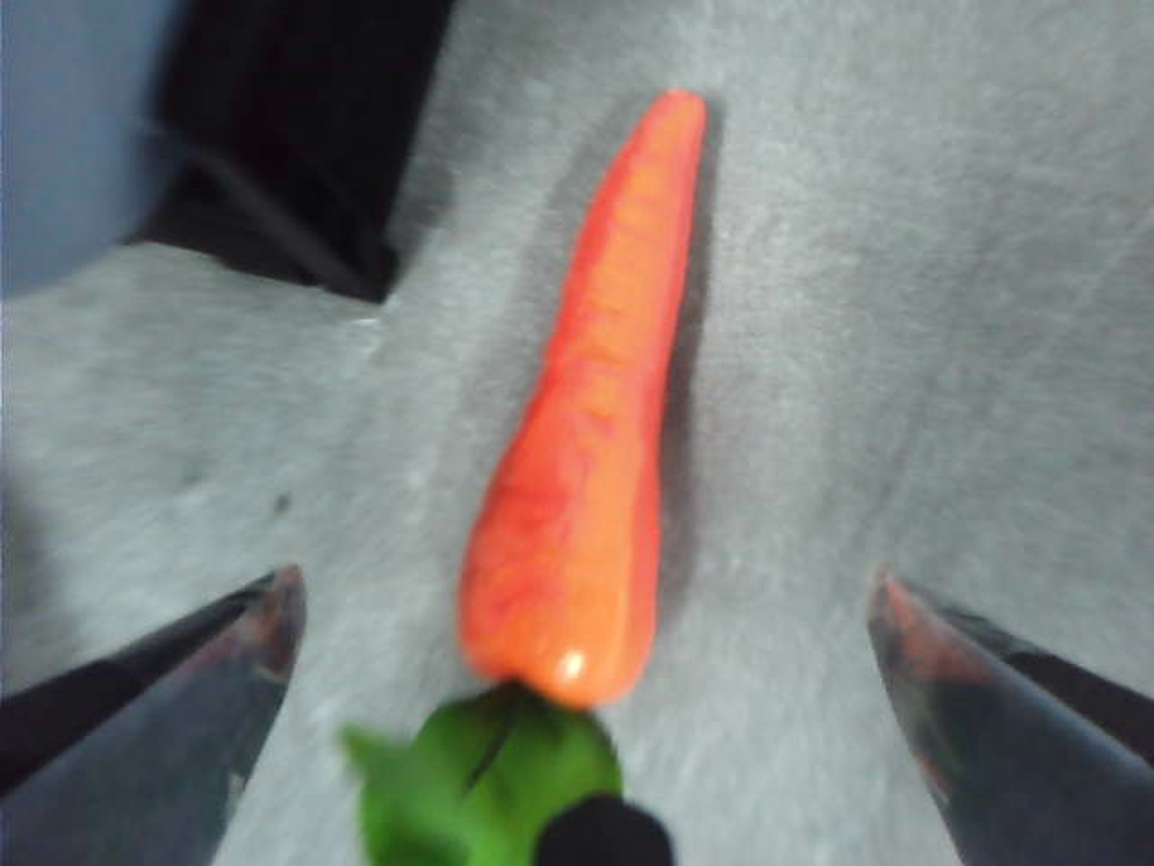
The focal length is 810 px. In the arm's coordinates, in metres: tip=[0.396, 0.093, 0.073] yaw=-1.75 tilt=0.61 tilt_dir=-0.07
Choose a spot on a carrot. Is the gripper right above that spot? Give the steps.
Carrot: at (559, 581)
Spot straight below the gripper: (598, 592)
Error right in the image ≈ -0.007 m
Error up in the image ≈ 0.002 m
Image right, in the arm's axes = (cos(yaw), sin(yaw)) = (cos(-1.75), sin(-1.75)) = (-0.178, -0.984)
Image up, in the arm's axes = (-sin(yaw), cos(yaw)) = (0.984, -0.178)
Move = error right × image right + error up × image up = -0.007 × (-0.178, -0.984) + 0.002 × (0.984, -0.178) = (0.003, 0.007) m
Goal = tip + move = (0.396, 0.093) + (0.003, 0.007) = (0.399, 0.100) m
Distance to move = √(0.003² + 0.007²) = 0.008 m
Lined up (within 0.02 m)? 0.008 < 0.02, so yes
